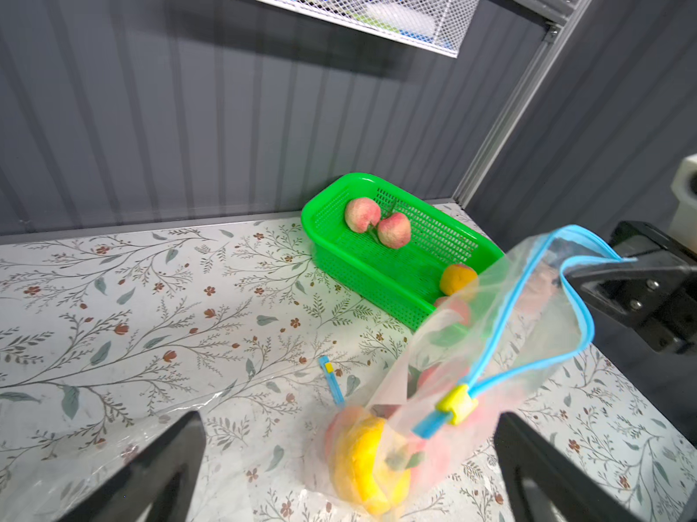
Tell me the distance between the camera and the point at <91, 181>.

approximately 448 millimetres

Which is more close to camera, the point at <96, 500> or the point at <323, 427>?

the point at <96, 500>

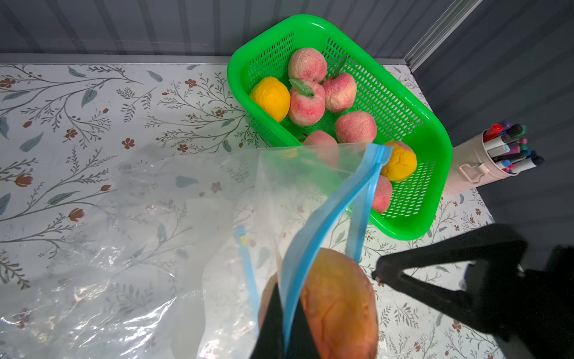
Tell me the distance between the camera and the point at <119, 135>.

approximately 302 millimetres

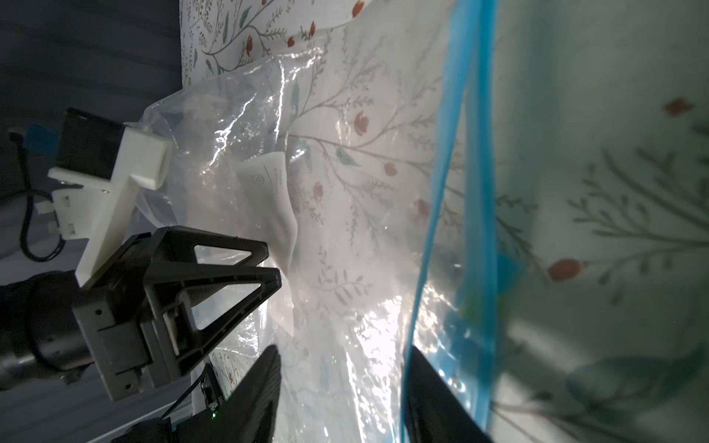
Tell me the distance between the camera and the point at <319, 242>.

approximately 173 millimetres

